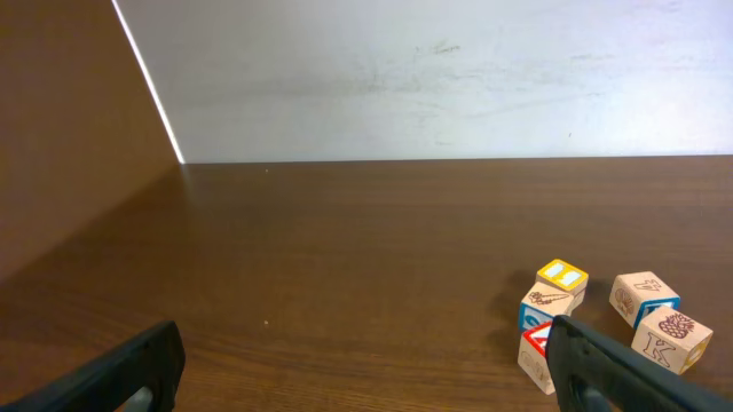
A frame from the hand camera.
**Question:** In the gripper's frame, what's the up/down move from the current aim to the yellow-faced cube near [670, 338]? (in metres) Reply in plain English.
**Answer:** 0.12 m down in the wrist view.

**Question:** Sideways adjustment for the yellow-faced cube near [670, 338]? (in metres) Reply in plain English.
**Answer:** Best guess: 0.20 m to the right.

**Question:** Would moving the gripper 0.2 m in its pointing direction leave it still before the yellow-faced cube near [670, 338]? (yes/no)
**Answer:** No.

